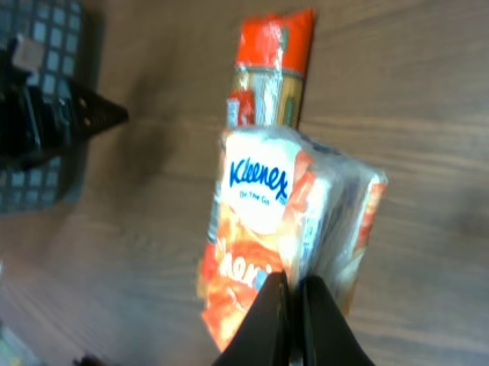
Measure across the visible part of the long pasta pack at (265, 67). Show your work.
Real span ≈ 7.4 cm
Endpoints: (235, 62), (305, 74)
Span in pixels = sqrt((305 - 235)^2 + (74 - 62)^2) = 71 px
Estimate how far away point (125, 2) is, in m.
0.608
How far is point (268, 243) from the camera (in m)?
0.103
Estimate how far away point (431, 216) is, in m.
0.288
